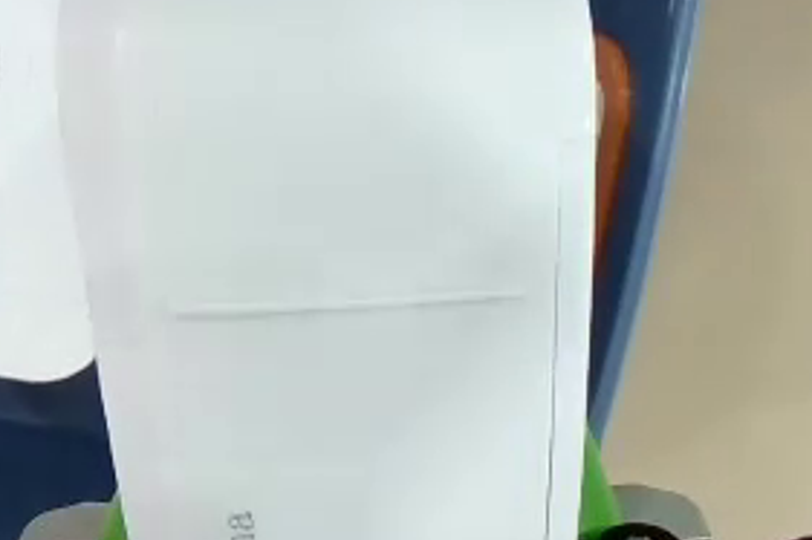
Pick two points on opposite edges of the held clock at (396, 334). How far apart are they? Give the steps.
True span ≈ 4.5 cm
Endpoints: (98, 365), (593, 315)
Span in the image = sqrt((593 - 98)^2 + (365 - 315)^2) = 498 px
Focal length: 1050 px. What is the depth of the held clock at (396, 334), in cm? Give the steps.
Depth = focal length * true span / span in the image = 1050 * 4.5 / 498 = 9.5 cm
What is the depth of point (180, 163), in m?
0.085
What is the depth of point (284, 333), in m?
0.090
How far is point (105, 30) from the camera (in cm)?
8.3
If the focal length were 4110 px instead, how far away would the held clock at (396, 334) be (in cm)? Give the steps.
Depth = focal length * true span / span in the image = 4110 * 4.5 / 498 = 37.1 cm
